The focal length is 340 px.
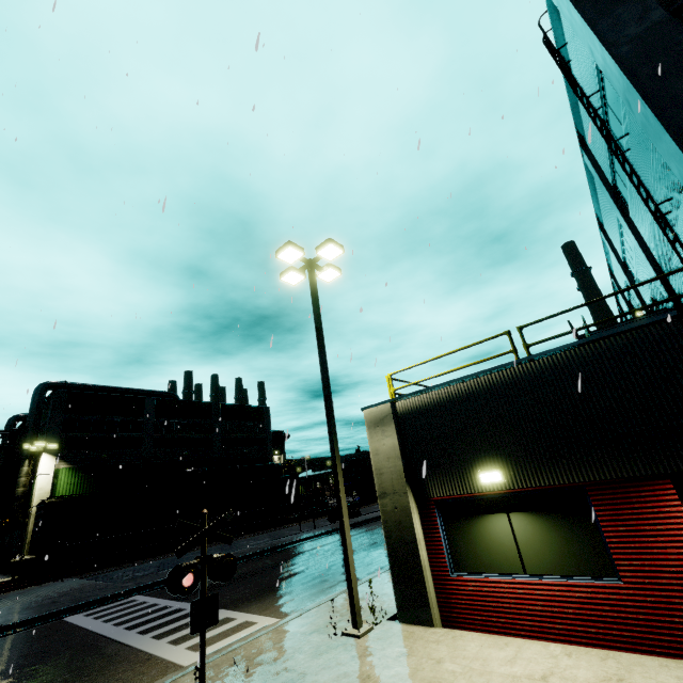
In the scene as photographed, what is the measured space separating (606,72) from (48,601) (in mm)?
28226

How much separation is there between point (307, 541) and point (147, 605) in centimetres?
1168

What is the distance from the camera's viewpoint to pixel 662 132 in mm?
6598

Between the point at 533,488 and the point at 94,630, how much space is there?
581 inches

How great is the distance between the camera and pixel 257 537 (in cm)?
3039

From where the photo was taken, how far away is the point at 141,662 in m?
8.46

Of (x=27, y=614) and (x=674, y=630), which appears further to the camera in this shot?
(x=27, y=614)

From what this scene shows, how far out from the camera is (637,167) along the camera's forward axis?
382 inches

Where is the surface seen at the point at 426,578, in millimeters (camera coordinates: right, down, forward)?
(1881, 5264, 7570)

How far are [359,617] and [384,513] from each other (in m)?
2.18

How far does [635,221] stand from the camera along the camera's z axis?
12.7 m

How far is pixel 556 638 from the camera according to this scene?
6.08 m

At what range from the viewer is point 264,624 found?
9672 mm

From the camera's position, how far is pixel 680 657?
16.8 feet

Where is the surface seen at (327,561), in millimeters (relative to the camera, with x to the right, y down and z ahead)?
(-696, 10648, 16500)

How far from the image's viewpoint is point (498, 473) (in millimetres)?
7078

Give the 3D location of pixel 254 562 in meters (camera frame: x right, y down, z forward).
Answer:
(-4.86, 12.37, 19.08)

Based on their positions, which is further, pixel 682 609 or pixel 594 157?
pixel 594 157

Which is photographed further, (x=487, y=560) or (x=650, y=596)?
(x=487, y=560)

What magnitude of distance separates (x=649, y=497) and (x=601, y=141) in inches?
490

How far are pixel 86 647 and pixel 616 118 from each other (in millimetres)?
22051

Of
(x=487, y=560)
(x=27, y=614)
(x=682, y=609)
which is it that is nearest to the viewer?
(x=682, y=609)

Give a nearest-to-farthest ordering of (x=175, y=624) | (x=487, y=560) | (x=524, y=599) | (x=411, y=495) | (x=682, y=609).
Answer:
1. (x=682, y=609)
2. (x=524, y=599)
3. (x=487, y=560)
4. (x=411, y=495)
5. (x=175, y=624)
